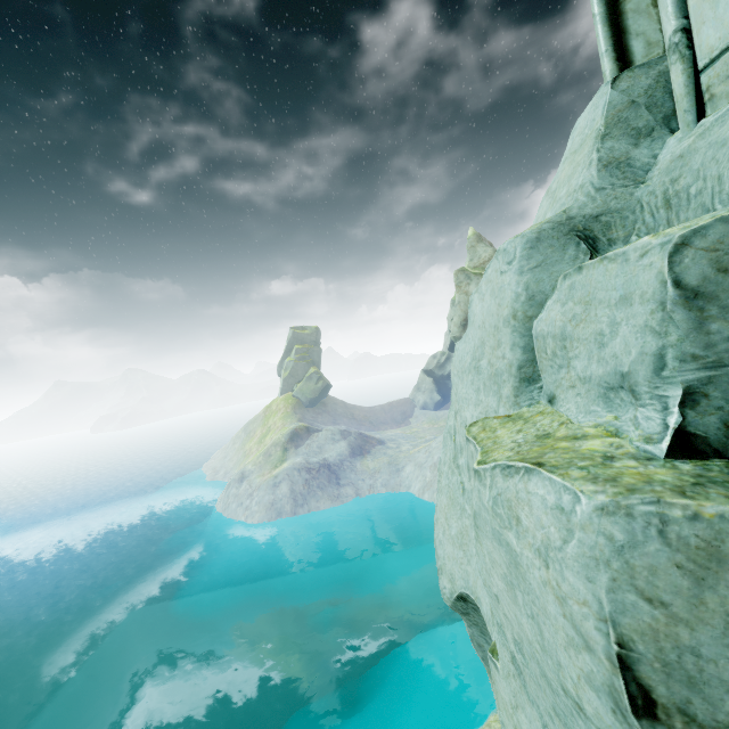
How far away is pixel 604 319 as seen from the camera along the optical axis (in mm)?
1126

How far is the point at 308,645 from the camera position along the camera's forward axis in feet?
93.0

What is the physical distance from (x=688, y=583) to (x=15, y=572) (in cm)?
8557

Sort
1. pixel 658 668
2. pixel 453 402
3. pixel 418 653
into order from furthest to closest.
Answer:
1. pixel 418 653
2. pixel 453 402
3. pixel 658 668

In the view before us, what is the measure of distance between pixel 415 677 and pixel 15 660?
4630 cm

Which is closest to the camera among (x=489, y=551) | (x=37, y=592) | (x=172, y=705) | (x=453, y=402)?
(x=489, y=551)

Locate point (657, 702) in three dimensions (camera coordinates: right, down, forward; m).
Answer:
(0.54, 0.62, 0.67)

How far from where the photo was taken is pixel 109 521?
2569 inches

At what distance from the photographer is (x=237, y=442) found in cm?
7219

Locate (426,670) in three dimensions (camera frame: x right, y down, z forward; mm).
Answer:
(3364, 16571, 19750)

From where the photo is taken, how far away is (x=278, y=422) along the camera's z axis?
65.1 m

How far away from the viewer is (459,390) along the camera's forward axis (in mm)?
2635

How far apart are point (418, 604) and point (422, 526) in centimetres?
904

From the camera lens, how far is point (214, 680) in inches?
1155

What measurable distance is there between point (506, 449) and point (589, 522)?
50 centimetres

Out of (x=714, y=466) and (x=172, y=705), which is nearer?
(x=714, y=466)

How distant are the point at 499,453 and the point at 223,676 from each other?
129 ft

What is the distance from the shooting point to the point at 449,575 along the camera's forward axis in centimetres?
231

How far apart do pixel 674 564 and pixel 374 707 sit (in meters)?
25.6

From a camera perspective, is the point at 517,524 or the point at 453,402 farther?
the point at 453,402

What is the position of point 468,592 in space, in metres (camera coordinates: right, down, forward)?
(0.59, 1.28, 2.05)

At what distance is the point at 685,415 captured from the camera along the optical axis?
34.3 inches

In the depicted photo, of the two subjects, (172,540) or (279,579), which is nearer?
(279,579)
